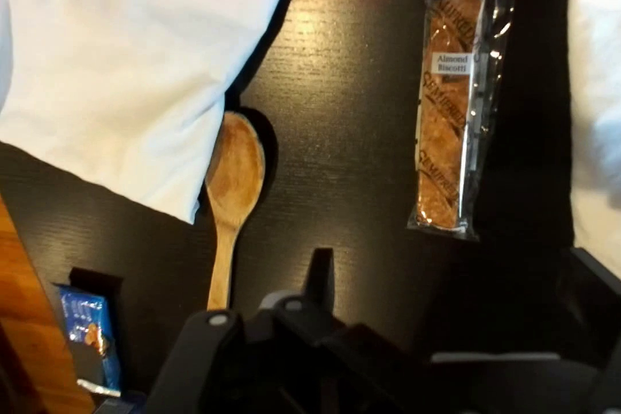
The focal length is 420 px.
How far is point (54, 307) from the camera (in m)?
0.41
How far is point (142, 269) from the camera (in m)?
0.36
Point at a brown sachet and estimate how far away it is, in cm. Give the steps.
Location: (445, 131)
Edge pixels: (417, 114), (495, 120)
Size in the image = sqrt((495 - 417)^2 + (120 - 114)^2) = 78 px
Real size: about 4.6 cm
Distance = focal length * real size / size in the image = 420 * 4.6 / 78 = 24.8 cm
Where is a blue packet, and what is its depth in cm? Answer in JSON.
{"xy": [91, 336], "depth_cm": 39.5}
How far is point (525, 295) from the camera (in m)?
0.29
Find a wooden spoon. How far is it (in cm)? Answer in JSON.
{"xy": [234, 167], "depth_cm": 28.6}
